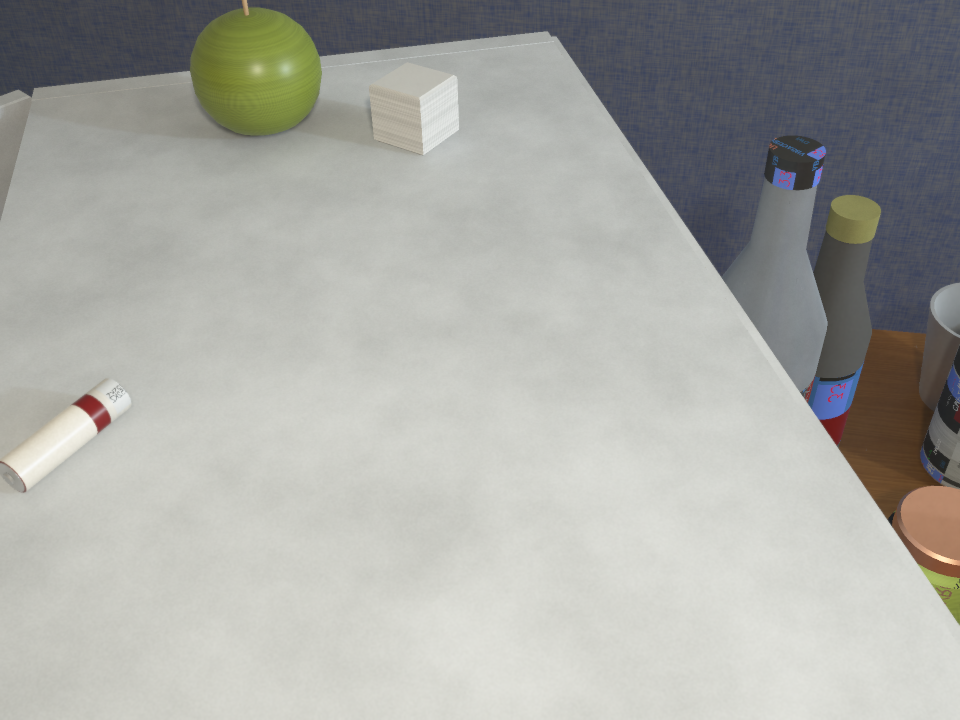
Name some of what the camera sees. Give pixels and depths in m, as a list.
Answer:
- battery (64, 435): 0.360 m

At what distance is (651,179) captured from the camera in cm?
50.7

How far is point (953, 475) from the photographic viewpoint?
29.37 inches

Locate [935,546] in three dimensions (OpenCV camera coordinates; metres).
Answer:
(0.269, 0.110, 0.597)

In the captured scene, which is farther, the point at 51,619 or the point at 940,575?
the point at 940,575

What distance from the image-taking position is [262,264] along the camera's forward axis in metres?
0.458

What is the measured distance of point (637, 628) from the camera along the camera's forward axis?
0.308m

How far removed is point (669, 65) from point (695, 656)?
36.41 inches

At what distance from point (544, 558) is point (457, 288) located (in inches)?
5.94

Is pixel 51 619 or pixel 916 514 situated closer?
pixel 51 619

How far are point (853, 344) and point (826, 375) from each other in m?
0.028

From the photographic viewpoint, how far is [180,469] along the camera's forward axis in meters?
0.362

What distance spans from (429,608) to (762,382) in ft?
0.529

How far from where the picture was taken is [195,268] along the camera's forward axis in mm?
457

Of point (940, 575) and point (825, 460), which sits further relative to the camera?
point (940, 575)

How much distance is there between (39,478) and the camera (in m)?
0.354

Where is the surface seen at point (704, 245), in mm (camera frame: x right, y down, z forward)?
(278, -142, 1256)

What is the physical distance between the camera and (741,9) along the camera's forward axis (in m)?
1.062
